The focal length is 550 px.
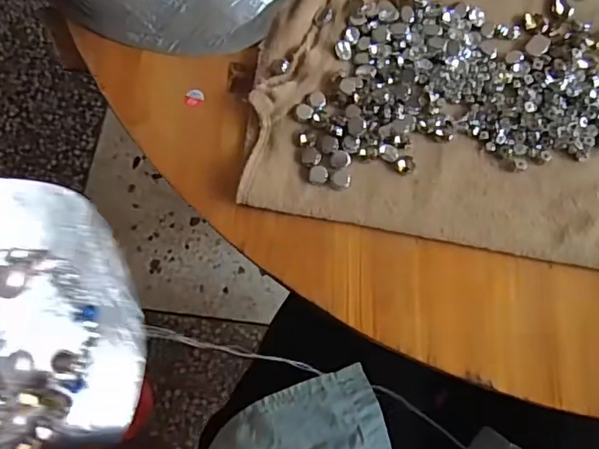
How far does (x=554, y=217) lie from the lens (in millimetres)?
317

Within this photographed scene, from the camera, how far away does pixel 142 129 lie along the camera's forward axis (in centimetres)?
36.7

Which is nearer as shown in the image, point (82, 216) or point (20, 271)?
point (20, 271)

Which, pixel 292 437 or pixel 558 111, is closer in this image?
pixel 558 111

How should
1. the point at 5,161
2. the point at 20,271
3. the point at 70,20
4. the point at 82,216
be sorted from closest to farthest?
the point at 20,271 < the point at 82,216 < the point at 70,20 < the point at 5,161

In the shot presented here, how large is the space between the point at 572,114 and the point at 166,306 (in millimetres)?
879

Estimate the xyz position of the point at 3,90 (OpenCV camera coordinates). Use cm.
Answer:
(-62.6, -29.0, 122.6)

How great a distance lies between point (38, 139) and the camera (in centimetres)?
118.9

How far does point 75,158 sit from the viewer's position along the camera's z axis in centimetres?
117.6

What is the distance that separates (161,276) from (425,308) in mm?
839

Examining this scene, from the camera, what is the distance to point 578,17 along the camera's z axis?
13.47 inches

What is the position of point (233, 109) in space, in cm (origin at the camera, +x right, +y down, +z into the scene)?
(-4.3, -7.7, 36.7)

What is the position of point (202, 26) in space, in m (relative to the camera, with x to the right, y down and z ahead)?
(-0.065, -0.138, 0.380)

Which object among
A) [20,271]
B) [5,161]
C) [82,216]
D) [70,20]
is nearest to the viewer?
[20,271]

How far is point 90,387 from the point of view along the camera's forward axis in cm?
30.5

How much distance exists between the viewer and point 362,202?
0.332 m

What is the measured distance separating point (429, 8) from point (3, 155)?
1081 mm

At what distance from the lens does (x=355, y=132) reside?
33.9 cm

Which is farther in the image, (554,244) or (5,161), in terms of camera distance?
(5,161)

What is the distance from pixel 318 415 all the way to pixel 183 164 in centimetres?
20.4

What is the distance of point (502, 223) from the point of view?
1.050 feet

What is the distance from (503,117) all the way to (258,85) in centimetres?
15.9

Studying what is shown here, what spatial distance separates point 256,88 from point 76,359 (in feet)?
0.618
